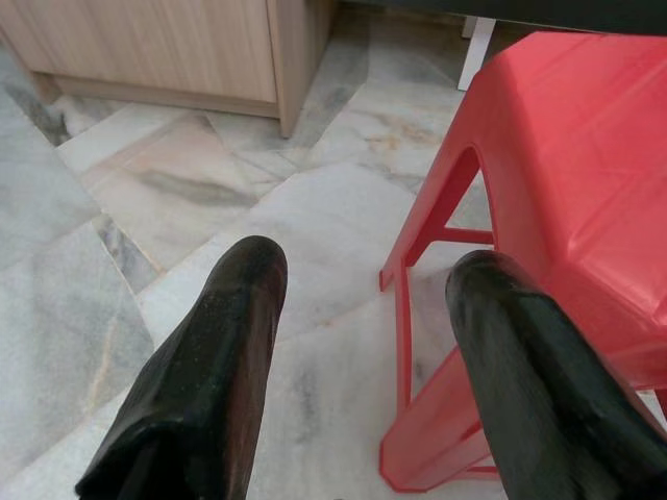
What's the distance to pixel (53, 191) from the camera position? 79.7 centimetres
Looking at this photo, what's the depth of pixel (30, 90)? 95.9 centimetres
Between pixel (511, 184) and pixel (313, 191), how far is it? 56.7 centimetres
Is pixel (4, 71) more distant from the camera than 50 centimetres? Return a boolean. true
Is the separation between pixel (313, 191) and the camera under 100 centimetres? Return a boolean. true
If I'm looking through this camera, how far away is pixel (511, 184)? 26.7 centimetres
